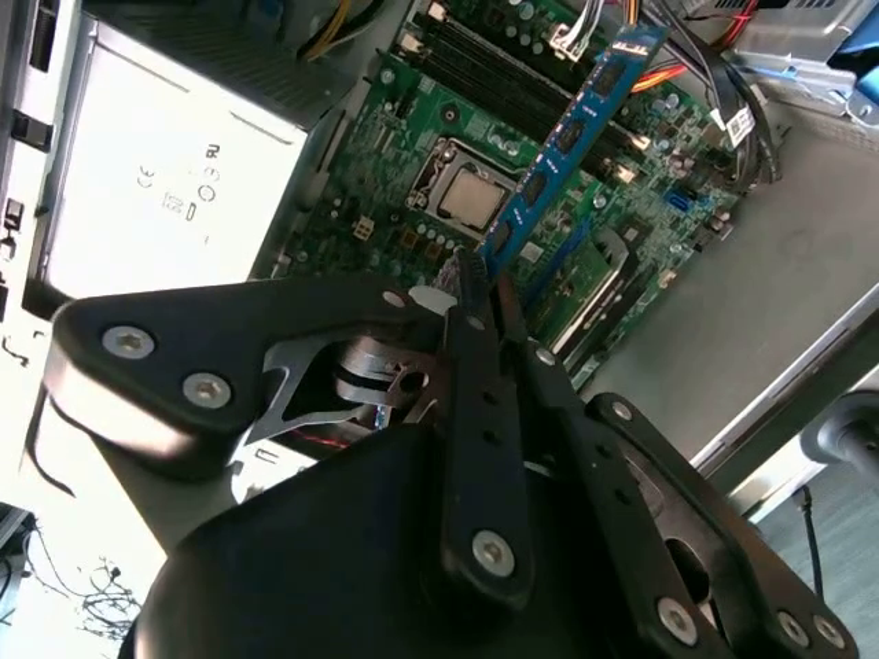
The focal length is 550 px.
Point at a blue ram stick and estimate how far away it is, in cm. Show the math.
Location: (621, 65)
Edges: (486, 261), (646, 28)
Span in pixels = sqrt((646 - 486)^2 + (261 - 28)^2) = 283 px
True span ≈ 7.8 cm
Distance = focal length * true span / span in pixels = 550 * 7.8 / 283 = 15.2 cm
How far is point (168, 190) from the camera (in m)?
0.211
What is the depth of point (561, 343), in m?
0.331
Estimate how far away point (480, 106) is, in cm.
32.7
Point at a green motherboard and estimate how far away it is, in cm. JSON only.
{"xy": [426, 164], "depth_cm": 34.5}
